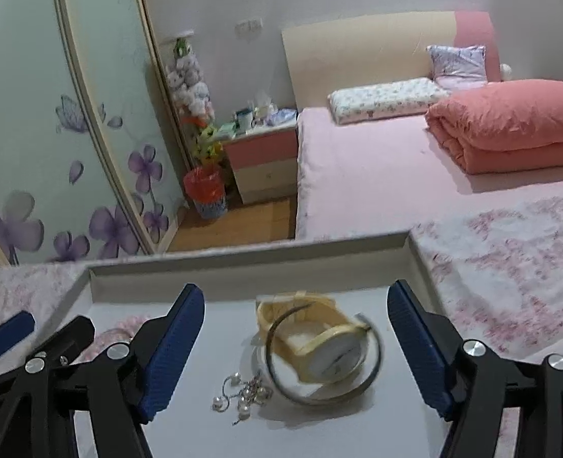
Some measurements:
[INFO] depth excess of the spot at (195, 214) over the spot at (502, 234): 1.85 m.
[INFO] depth separation the spot at (307, 154) to the spot at (273, 118): 0.51 m.
[INFO] the spot at (195, 214) to the spot at (273, 118) dist: 0.82 m.
[INFO] depth at the spot at (199, 18): 1.72 m.
[INFO] Euclidean the spot at (256, 36)–the spot at (227, 60): 0.25 m.
[INFO] the spot at (227, 60) depth (from camera): 1.87 m.
[INFO] depth at the spot at (256, 36): 1.78 m.
